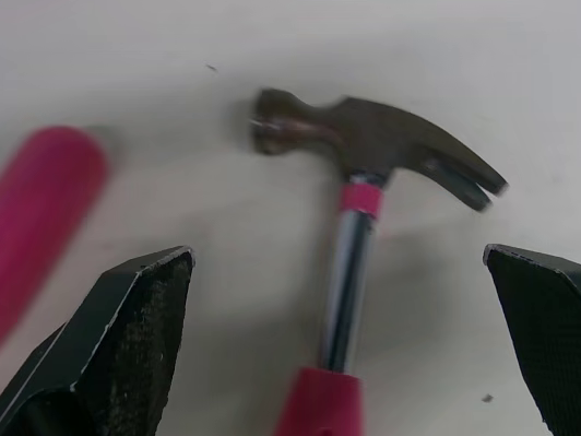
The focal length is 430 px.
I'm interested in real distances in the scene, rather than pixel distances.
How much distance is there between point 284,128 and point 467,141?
0.058m

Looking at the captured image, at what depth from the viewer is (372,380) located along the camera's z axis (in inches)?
4.00

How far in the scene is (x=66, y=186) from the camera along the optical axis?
0.395ft

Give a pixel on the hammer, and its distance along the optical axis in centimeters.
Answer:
(384, 141), 13.0 centimeters

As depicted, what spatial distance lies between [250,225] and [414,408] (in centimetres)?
6.4

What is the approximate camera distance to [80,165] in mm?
125

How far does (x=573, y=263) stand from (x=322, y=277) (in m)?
0.059

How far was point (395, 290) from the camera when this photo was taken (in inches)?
4.47

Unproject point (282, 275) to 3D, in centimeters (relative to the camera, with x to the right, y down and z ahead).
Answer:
(-0.2, 1.6, 11.7)

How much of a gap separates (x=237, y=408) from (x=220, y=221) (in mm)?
52

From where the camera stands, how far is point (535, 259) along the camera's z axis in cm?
8.2

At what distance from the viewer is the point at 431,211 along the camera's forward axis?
0.124m

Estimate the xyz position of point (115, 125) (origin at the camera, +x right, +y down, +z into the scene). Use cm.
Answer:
(-5.6, -3.0, 14.0)

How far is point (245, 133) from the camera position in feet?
0.454

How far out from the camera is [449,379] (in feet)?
0.325

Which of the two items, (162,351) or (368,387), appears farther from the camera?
(368,387)

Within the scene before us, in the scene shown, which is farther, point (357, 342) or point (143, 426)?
point (357, 342)

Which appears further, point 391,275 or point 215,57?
point 215,57
